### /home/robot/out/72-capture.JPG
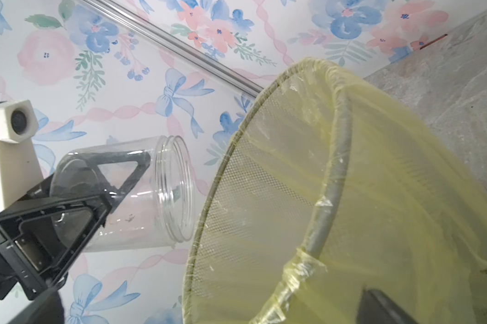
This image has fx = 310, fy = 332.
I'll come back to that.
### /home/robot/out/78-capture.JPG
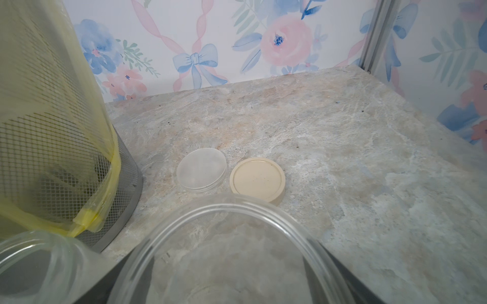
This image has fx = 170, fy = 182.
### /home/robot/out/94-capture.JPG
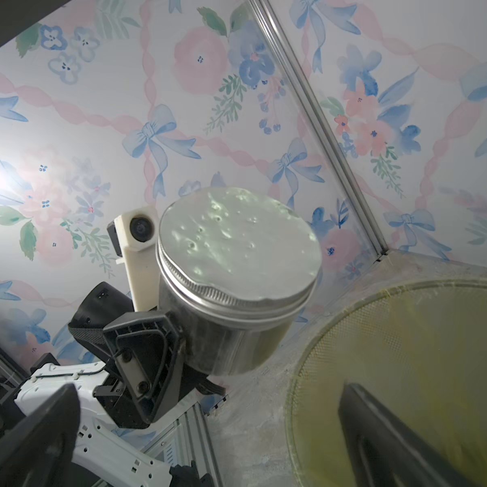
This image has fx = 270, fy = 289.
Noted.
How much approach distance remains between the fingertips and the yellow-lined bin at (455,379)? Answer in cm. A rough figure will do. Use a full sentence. Moving straight along its axis, the tool tip reaches the level of the yellow-lined bin at (455,379) after 15 centimeters.
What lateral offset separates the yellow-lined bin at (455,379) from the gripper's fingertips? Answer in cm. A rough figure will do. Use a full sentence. The TCP must translate sideways to align with the yellow-lined bin at (455,379), by 27 centimeters to the right.
